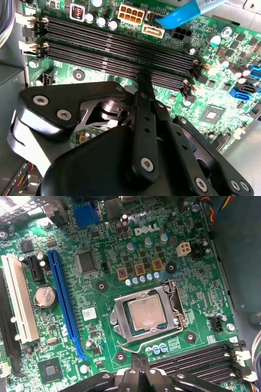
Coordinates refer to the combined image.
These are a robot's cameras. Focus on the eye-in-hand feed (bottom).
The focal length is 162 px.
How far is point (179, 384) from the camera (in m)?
0.095
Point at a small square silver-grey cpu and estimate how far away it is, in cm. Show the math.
Position in the image: (146, 314)
Edges: (131, 317), (162, 308)
Span in the image = √((162 − 131)² + (317 − 308)²) = 32 px
Actual span ≈ 3.2 cm
Depth = focal length × actual span ÷ span in the image = 162 × 3.2 ÷ 32 = 16.2 cm
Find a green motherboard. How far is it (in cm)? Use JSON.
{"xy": [102, 330], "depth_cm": 16.4}
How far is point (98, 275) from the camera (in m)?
0.166
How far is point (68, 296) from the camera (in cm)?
16.1
